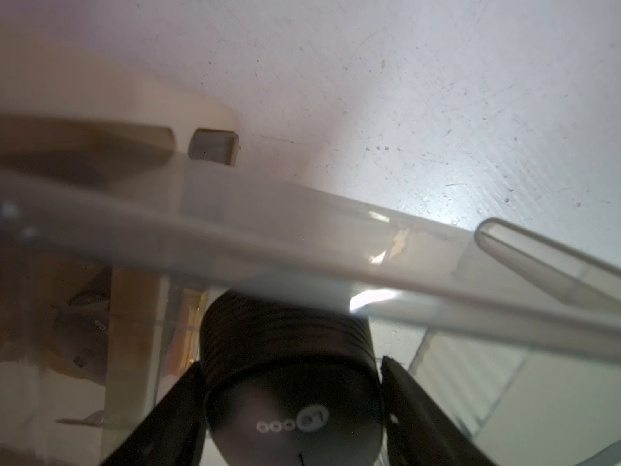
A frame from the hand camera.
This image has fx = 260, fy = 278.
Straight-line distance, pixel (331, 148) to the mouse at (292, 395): 12.8 cm.
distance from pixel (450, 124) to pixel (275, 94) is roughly 10.6 cm
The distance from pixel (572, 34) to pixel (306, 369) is 21.2 cm.
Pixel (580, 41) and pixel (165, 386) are 27.6 cm apart.
